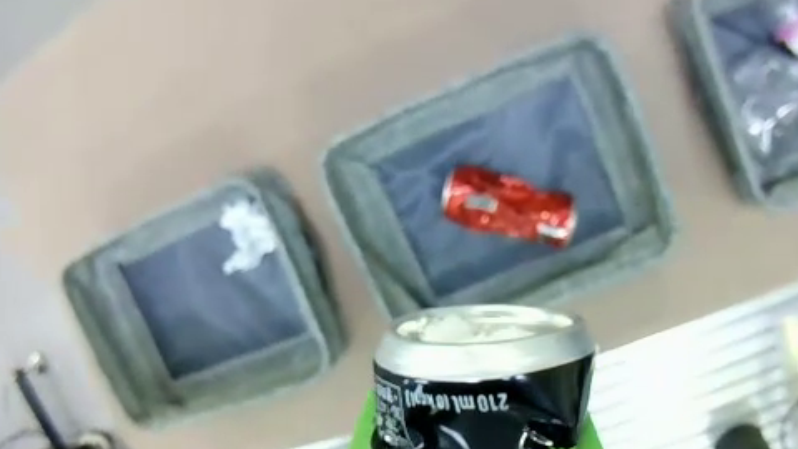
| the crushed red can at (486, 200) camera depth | 568 millimeters |
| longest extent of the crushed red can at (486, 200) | 125 millimeters |
